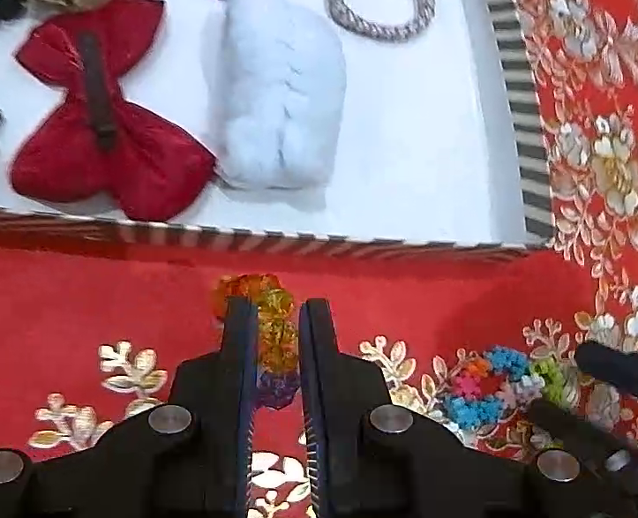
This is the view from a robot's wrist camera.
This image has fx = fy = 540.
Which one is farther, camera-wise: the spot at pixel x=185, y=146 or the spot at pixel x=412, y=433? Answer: The spot at pixel x=185, y=146.
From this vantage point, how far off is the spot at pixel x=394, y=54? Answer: 0.260 m.
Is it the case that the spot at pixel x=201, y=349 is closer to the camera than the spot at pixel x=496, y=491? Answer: Nope.
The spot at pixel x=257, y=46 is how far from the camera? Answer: 0.194 m.
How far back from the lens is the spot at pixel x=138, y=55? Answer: 0.209 m.
